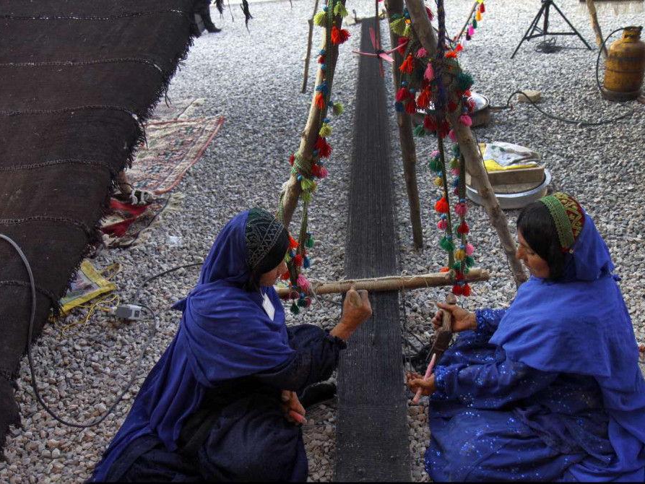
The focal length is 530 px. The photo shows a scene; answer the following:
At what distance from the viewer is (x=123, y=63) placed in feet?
10.6

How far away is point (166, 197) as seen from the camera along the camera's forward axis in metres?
4.71

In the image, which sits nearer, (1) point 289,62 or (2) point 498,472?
(2) point 498,472

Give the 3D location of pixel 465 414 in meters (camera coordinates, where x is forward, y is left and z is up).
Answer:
(2.07, -0.57, -0.68)

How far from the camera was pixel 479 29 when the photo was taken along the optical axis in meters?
8.37

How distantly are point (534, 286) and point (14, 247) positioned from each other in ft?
7.13

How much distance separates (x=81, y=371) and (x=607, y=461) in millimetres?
2595

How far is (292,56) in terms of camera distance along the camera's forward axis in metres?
7.96

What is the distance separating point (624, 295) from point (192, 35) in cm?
324

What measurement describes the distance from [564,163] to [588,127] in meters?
0.82

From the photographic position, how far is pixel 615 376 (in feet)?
5.70

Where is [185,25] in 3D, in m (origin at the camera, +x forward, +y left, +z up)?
(3.55, 0.91, 1.44)

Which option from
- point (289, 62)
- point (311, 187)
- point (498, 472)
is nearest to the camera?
point (498, 472)

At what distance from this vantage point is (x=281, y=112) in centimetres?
613

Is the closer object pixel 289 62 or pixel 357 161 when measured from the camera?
pixel 357 161

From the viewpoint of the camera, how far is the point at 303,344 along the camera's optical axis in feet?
6.75

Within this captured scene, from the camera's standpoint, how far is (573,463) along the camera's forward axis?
179 centimetres

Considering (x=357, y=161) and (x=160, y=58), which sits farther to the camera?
(x=357, y=161)

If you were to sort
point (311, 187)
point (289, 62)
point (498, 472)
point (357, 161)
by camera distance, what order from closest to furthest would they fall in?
point (498, 472), point (311, 187), point (357, 161), point (289, 62)

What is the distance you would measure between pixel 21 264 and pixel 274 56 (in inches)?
257

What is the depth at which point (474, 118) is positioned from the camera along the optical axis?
5.19 m

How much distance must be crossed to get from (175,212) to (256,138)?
5.08 feet

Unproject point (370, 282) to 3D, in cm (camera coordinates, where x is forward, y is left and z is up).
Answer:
(297, -27, -23)
